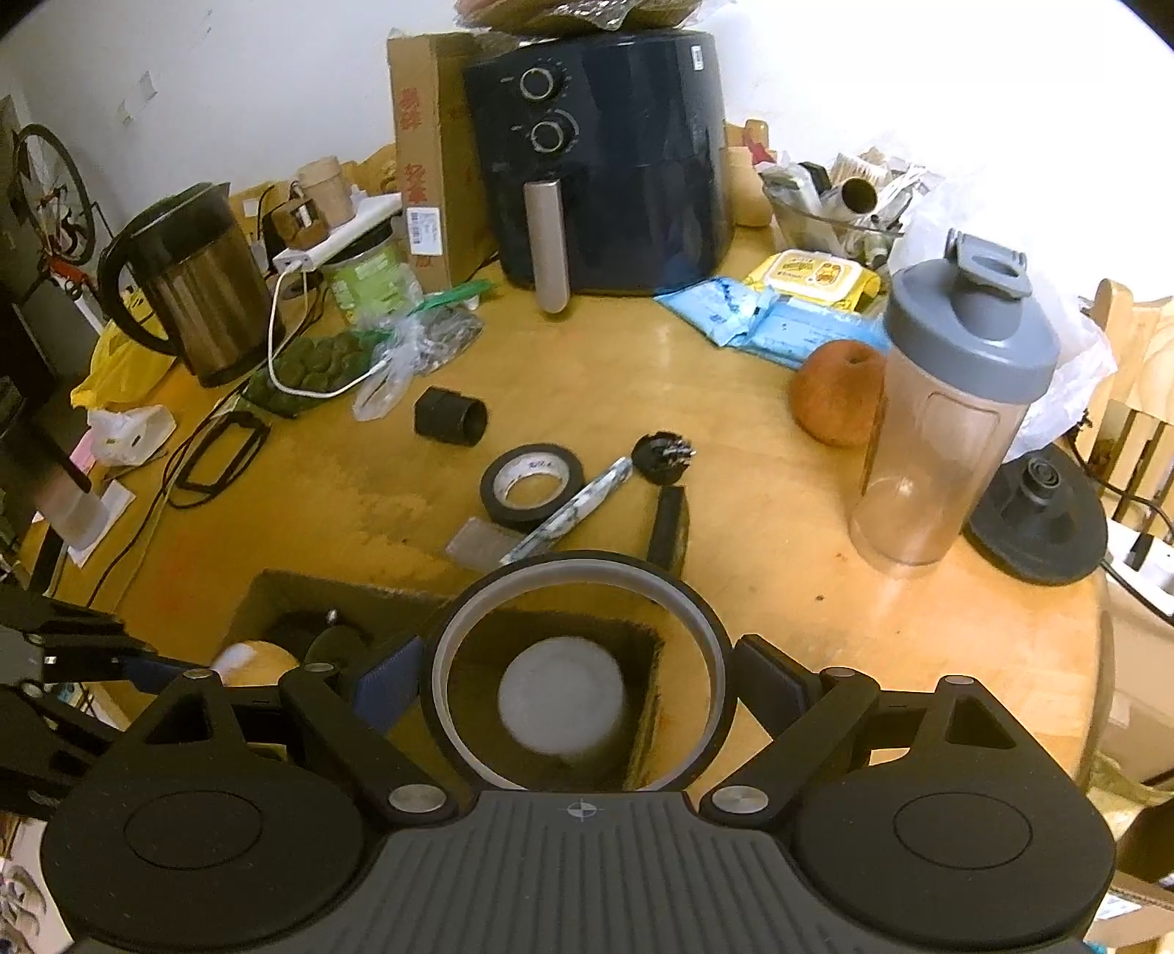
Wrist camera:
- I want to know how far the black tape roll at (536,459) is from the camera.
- Approximately 400 mm.
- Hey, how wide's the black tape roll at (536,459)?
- I'd put it at 74 mm.
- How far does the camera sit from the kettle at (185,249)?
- Somewhere near 497 mm.
